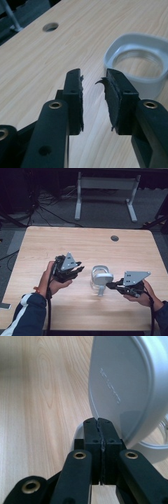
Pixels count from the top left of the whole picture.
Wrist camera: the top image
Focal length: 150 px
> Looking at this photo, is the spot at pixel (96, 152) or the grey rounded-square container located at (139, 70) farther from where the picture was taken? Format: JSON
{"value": "grey rounded-square container located at (139, 70)"}
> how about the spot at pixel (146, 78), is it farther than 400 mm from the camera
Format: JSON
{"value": false}
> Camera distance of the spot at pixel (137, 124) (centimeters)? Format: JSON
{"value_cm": 7.9}
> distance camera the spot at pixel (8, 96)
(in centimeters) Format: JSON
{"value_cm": 31.6}
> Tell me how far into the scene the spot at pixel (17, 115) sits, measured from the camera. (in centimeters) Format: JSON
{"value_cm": 28.5}
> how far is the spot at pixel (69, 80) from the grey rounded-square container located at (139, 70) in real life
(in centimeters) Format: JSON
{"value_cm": 23.3}
